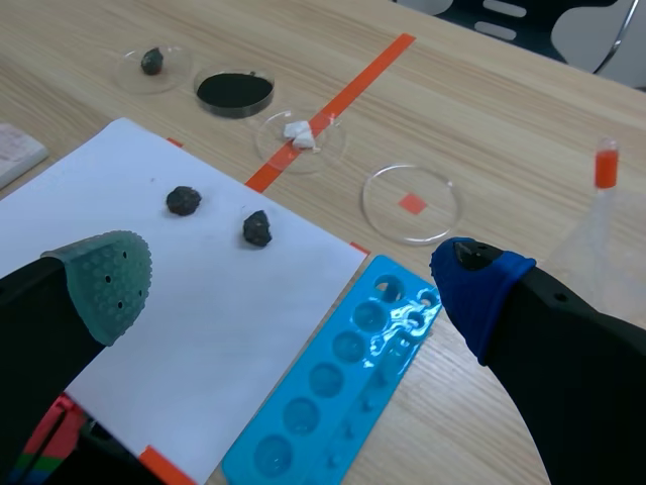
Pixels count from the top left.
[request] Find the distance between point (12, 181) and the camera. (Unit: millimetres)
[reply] Approximately 362 mm.
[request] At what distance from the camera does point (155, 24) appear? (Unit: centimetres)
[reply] 51.1 cm from the camera.
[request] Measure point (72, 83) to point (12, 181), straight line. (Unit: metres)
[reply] Looks like 0.146 m.
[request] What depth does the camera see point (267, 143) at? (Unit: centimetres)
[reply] 40.2 cm or so.
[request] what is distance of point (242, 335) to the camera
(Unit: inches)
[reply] Approximately 11.6 in.
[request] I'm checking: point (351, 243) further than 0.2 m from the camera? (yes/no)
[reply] yes
